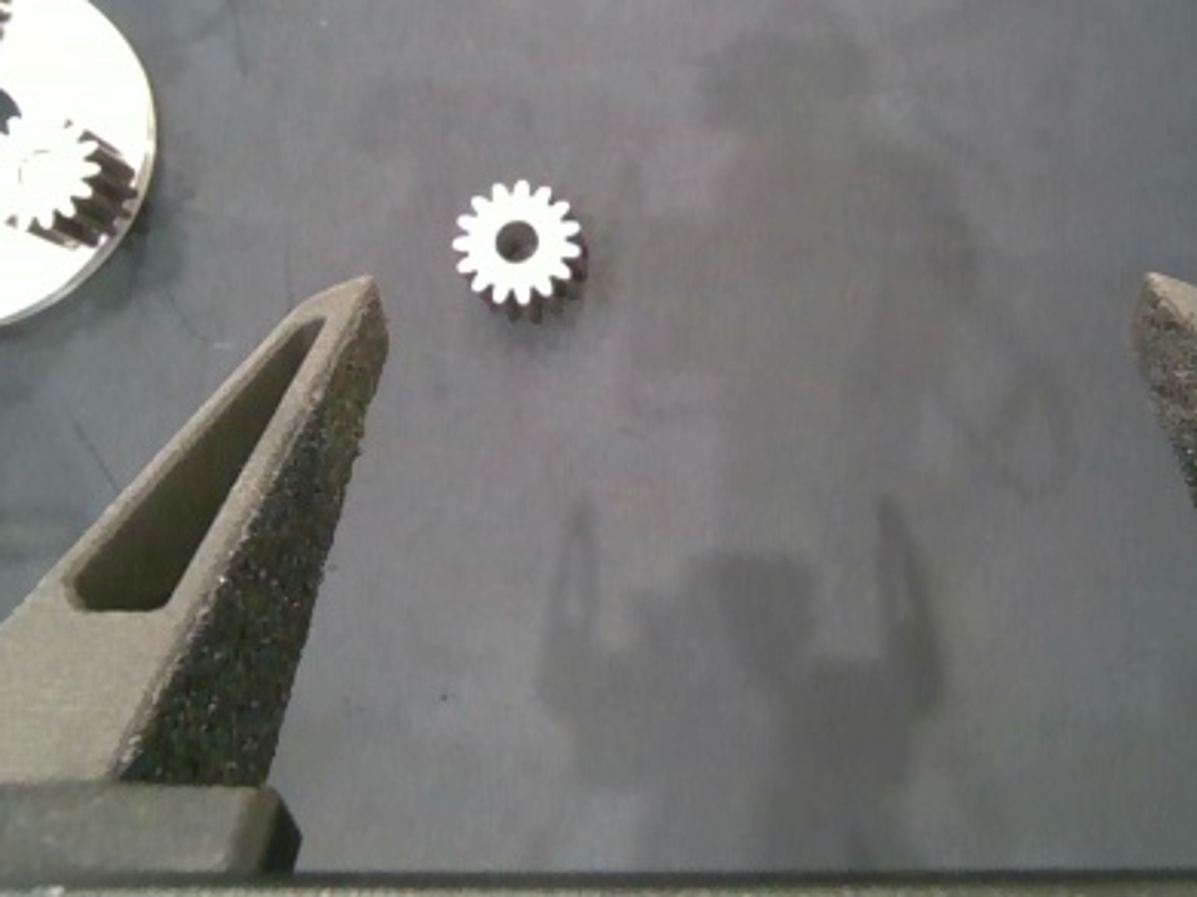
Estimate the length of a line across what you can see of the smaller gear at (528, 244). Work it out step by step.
Actual size ~ 3.9 cm
Endpoints: (473, 284), (570, 215)
Apparent size = sqrt((570 - 473)**2 + (284 - 215)**2) = 119 px
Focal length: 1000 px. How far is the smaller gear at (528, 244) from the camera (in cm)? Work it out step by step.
Distance from the camera = focal length * actual size / apparent size = 1000 * 3.9 / 119 = 32.8 cm
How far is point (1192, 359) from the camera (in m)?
0.111
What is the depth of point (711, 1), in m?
0.367
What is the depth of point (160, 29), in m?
0.373
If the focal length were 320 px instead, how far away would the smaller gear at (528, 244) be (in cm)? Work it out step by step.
Distance from the camera = focal length * actual size / apparent size = 320 * 3.9 / 119 = 10.5 cm
